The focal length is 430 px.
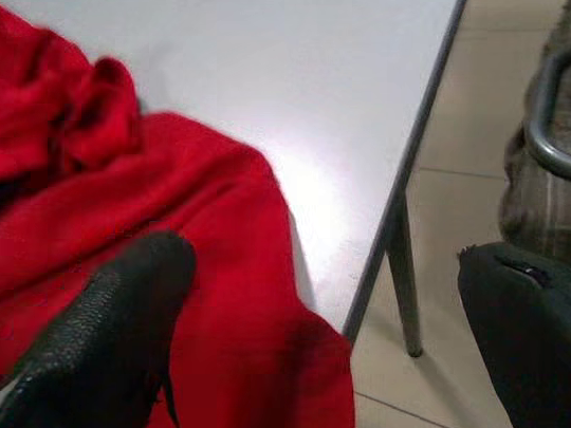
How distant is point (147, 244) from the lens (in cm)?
8.6

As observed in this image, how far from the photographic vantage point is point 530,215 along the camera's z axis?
0.484 metres

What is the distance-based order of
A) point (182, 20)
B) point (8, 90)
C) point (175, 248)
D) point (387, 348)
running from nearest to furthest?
point (175, 248)
point (8, 90)
point (182, 20)
point (387, 348)

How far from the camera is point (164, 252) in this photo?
0.086 m

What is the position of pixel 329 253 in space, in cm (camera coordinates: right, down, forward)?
(1.6, 1.5, 16.2)

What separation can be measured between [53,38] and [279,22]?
0.128 m

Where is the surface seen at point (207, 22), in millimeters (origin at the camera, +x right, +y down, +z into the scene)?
(-51, -125, 285)

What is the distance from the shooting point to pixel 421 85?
204 mm

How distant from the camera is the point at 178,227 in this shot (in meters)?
0.169

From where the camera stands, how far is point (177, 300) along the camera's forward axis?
0.091m

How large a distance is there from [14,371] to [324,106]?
0.594 feet

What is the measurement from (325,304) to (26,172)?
0.133 m

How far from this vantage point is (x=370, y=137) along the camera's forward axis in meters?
0.193

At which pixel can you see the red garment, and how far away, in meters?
(105,181), 0.175 meters

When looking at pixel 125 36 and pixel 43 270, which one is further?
pixel 125 36

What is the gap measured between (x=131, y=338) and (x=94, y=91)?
177 millimetres

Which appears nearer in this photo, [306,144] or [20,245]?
[20,245]

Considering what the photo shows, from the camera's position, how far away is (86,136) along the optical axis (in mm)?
197
